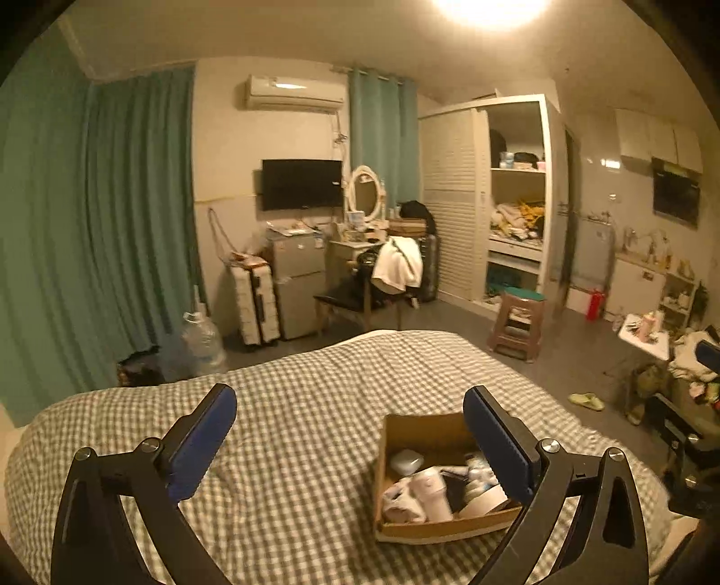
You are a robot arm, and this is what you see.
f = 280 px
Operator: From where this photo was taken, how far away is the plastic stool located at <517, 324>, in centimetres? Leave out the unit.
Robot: 189.4
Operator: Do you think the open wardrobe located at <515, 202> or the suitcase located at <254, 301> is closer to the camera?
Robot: suitcase
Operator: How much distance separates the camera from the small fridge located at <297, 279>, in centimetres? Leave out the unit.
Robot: 210.1
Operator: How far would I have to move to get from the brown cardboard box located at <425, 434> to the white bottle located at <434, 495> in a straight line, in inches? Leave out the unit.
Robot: 5.0
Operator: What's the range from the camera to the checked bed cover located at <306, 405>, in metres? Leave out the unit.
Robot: 0.540
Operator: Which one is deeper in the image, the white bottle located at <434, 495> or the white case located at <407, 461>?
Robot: white case
